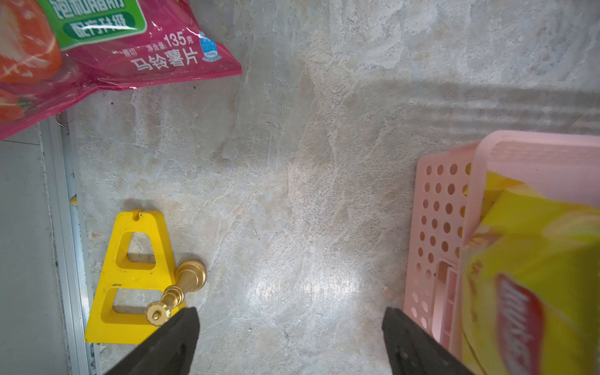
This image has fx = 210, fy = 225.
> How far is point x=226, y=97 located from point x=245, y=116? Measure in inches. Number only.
1.0
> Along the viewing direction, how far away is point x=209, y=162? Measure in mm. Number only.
211
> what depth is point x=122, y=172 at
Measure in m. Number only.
0.208
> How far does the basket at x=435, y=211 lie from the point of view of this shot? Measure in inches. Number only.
7.3
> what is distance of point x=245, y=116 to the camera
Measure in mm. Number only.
208
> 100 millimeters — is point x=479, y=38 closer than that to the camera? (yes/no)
no
